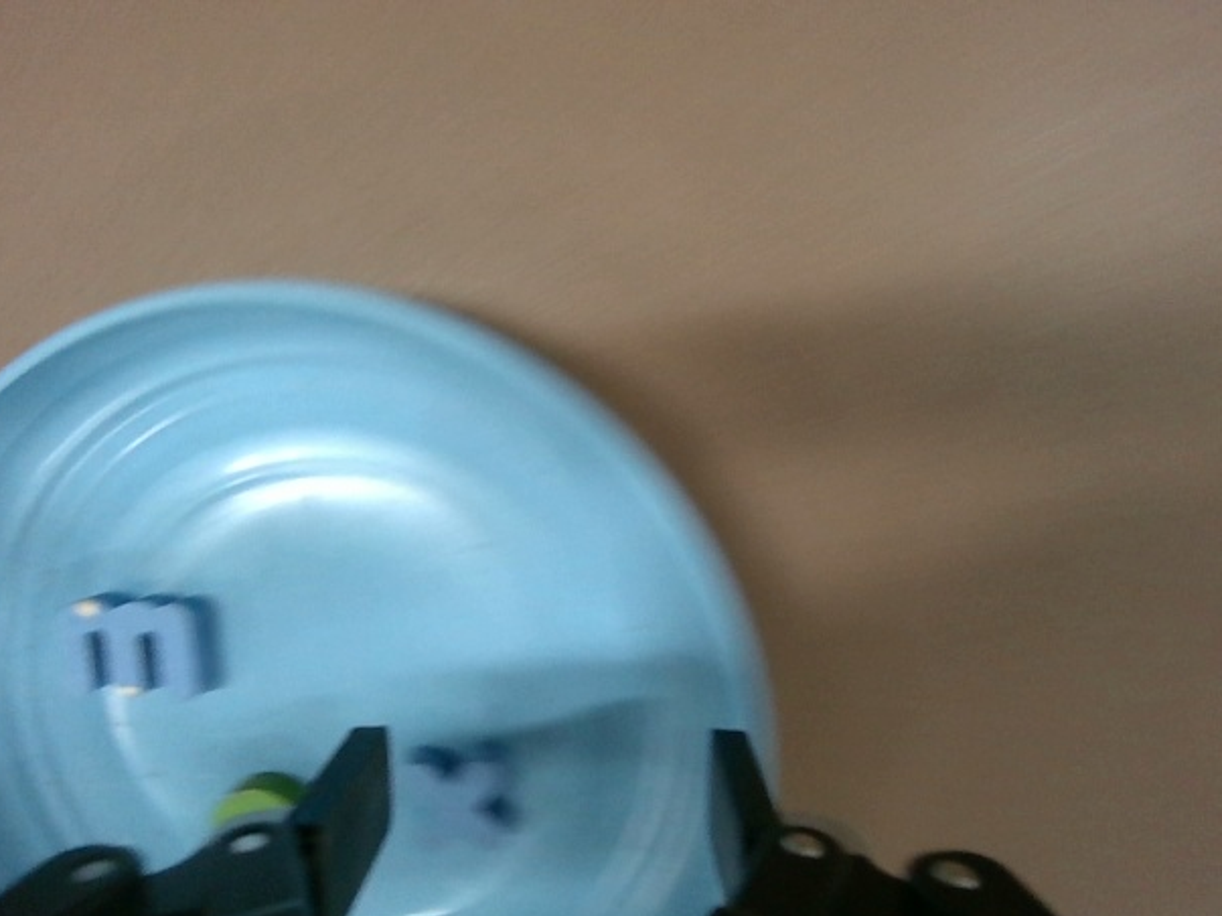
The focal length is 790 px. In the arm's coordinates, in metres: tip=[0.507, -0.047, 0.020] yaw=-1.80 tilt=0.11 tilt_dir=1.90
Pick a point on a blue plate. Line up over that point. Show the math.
Blue plate: at (611, 489)
Going straight down, the gripper lands at: (559, 749)
Error right in the picture ~ 0.014 m
Error up in the picture ~ 0.063 m
Picture right, in the arm's axes = (cos(yaw), sin(yaw)) = (cos(-1.80), sin(-1.80)) = (-0.227, -0.974)
Picture up, in the arm's axes = (-sin(yaw), cos(yaw)) = (0.974, -0.227)
Move = error right * picture right + error up * picture up = 0.014 * (-0.227, -0.974) + 0.063 * (0.974, -0.227) = (0.058, -0.028) m
New position = tip + move = (0.507, -0.047) + (0.058, -0.028) = (0.565, -0.075) m
Length of the move = sqrt(0.058**2 + (-0.028)**2) = 0.064 m
Lined up before the move (within 0.02 m)? 0.064 >= 0.02, so no
